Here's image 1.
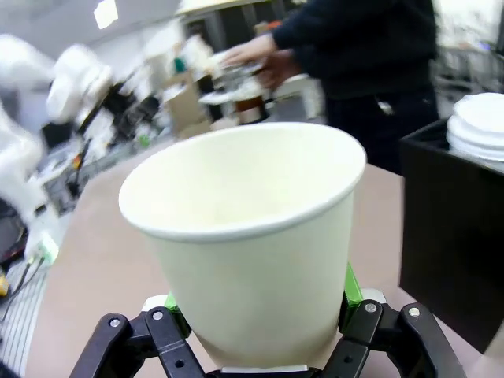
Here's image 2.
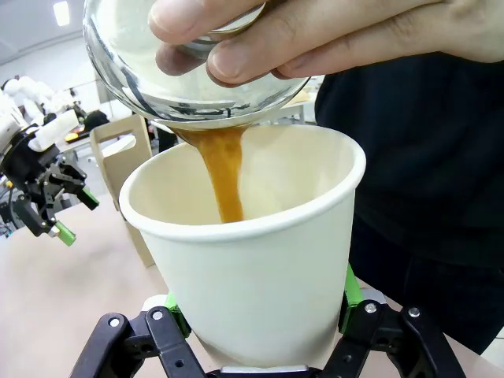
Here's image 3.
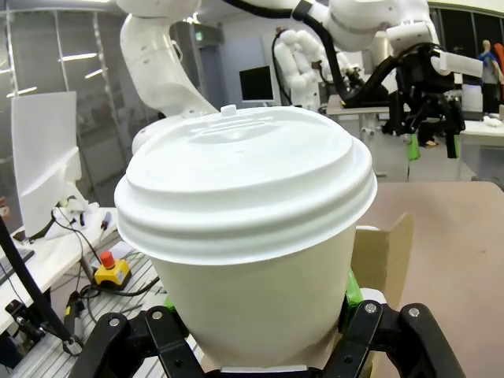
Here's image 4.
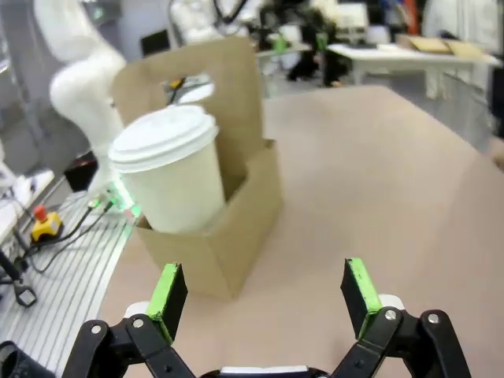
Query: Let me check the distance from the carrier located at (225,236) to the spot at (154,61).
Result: 16.8 cm
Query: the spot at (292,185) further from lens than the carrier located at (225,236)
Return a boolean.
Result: True
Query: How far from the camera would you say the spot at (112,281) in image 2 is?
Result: 41.0 cm
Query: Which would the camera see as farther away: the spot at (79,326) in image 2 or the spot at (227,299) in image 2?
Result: The spot at (79,326) in image 2
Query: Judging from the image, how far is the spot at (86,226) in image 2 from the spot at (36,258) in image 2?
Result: 14.9 cm
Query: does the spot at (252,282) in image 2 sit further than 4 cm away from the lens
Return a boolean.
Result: True
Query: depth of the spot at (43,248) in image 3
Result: 74.7 cm
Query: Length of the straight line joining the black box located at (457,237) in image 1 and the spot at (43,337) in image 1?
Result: 48.0 cm
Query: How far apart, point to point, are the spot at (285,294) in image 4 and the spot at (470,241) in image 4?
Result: 21.8 cm
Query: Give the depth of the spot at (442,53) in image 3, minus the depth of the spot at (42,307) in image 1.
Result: -7.5 cm
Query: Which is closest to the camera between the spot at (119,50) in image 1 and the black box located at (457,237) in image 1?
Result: The black box located at (457,237) in image 1
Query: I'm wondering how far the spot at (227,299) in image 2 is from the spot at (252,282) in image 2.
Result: 1.1 cm
